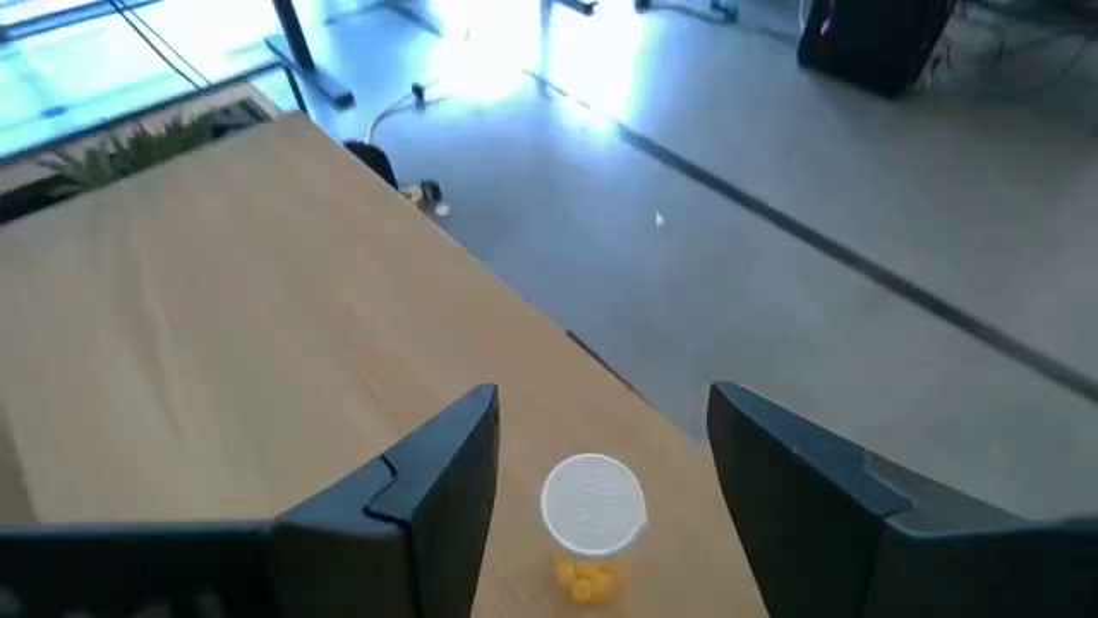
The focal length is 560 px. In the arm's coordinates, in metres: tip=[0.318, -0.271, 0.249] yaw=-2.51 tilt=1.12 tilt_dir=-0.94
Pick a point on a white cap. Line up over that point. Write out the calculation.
White cap: pixel (592, 496)
Going straight down, the gripper lands at: (604, 499)
Error right in the picture ~ -0.002 m
Error up in the picture ~ 0.000 m
Picture right, in the arm's axes = (cos(yaw), sin(yaw)) = (cos(-2.51), sin(-2.51)) = (-0.807, -0.590)
Picture up, in the arm's axes = (-sin(yaw), cos(yaw)) = (0.590, -0.807)
Move = error right * picture right + error up * picture up = -0.002 * (-0.807, -0.590) + 0.000 * (0.590, -0.807) = (0.002, 0.001) m
Goal = tip + move = (0.318, -0.271) + (0.002, 0.001) = (0.320, -0.270) m
Distance to move = sqrt(0.002**2 + 0.001**2) = 0.002 m
Lined up already (within 0.02 m)? 0.002 < 0.02, so yes
